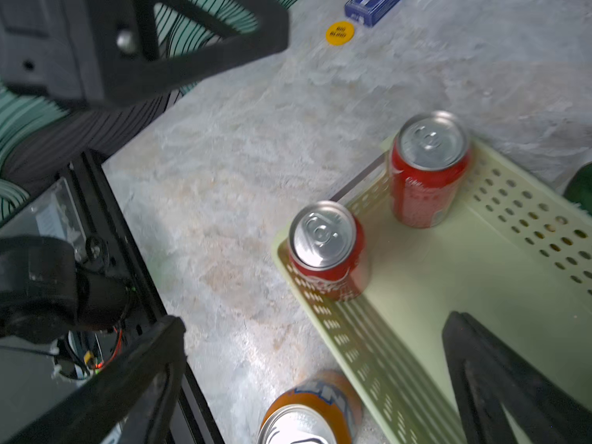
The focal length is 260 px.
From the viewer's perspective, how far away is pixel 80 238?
0.451 metres

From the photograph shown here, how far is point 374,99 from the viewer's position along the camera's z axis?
0.409 metres

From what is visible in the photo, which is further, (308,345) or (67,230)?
(67,230)

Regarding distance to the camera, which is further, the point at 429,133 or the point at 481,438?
the point at 429,133

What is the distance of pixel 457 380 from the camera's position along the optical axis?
0.077 metres

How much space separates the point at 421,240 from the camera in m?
0.298

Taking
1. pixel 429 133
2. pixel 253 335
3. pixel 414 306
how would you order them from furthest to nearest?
1. pixel 253 335
2. pixel 414 306
3. pixel 429 133

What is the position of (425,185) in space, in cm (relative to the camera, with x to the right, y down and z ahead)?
(11.2, -3.0, 22.2)

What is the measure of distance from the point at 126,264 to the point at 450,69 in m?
0.558

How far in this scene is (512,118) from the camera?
33.0 cm

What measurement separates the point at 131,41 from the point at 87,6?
0.044ft

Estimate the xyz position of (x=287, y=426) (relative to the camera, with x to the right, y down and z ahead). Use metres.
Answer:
(-0.006, 0.137, 0.193)

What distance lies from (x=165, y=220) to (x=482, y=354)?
0.437m

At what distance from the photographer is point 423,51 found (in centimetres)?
42.2

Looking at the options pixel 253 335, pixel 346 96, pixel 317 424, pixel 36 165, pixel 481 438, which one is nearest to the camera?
pixel 481 438

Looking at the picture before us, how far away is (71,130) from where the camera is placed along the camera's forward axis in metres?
0.501

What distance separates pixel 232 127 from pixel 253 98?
0.220ft

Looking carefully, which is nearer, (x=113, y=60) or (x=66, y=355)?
(x=113, y=60)

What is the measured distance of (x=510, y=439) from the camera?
60mm

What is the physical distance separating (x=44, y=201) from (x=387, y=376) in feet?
2.123

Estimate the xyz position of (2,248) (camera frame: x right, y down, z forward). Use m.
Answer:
(-0.272, 0.023, 0.261)

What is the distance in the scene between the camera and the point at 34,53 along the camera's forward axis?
9.2cm

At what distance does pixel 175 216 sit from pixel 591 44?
645 millimetres
